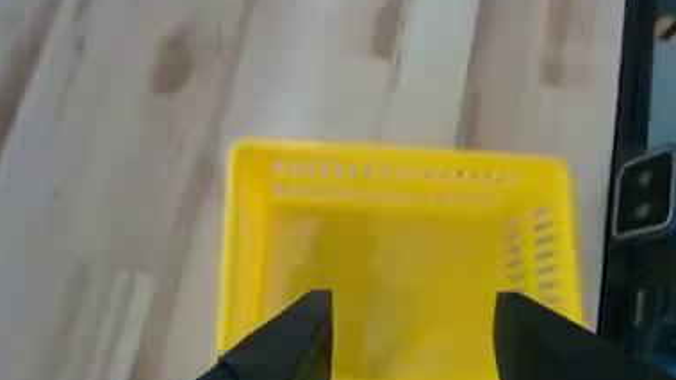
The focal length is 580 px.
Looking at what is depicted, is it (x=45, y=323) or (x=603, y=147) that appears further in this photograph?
(x=603, y=147)

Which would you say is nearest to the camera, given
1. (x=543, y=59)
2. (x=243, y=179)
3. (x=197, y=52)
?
(x=243, y=179)

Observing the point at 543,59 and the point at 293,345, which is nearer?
the point at 293,345

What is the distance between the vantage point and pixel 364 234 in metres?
0.297

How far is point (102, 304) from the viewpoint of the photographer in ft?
0.911

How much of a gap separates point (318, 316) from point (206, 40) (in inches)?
10.29

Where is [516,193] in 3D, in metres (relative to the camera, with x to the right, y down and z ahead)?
(0.086, 0.002, 0.275)

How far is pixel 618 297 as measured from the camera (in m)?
0.299

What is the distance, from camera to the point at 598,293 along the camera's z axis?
305 mm

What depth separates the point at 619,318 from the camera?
29.9 centimetres

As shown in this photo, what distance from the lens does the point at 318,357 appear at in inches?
3.29

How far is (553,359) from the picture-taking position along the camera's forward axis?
7.7 centimetres

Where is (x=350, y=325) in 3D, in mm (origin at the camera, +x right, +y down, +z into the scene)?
(6, 67, 284)

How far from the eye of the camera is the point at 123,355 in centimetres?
27.2

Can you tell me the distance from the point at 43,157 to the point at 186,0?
4.44 inches

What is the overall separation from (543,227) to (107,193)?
212 mm

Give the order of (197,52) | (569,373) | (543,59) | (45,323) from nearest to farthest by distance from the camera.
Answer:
1. (569,373)
2. (45,323)
3. (197,52)
4. (543,59)

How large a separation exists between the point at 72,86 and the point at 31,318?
11.7 cm

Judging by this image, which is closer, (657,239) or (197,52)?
(657,239)

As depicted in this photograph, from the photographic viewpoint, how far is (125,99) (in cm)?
30.7

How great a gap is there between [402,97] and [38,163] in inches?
7.51

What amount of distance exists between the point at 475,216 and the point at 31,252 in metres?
0.219

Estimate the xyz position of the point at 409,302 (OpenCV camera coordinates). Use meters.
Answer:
(0.037, 0.057, 0.291)
